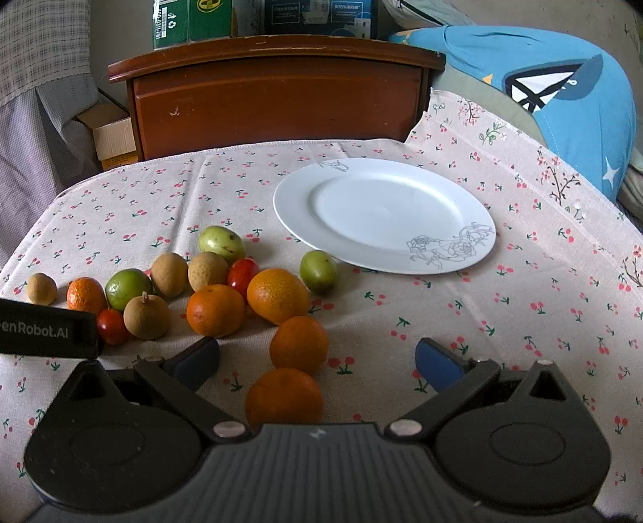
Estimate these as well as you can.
**Say the depth of the white plate located at column 474, row 224. Report lengths in cm.**
24.7 cm

**So how far away from us is the spot at column 480, row 206 in this picture in cm?**
27.0 cm

**the wooden headboard located at column 277, row 104 or the small green fruit located at column 318, row 271 nearer to camera**
The small green fruit

**quick q: the spot at column 206, row 284 under 30 cm from the cam? Answer yes or no.**
Yes

**Judging from the image, how far is the white plate located at column 474, row 224 from the small green fruit located at column 318, row 271 in cm?**
16.1 cm

**Which is closer to the camera if you compare the spot at column 166, row 259 and the spot at column 329, row 131?**
The spot at column 166, row 259

**depth of the spot at column 366, row 178 relative to the spot at column 403, row 277, how much more
Report lengths in cm.**
12.2 cm

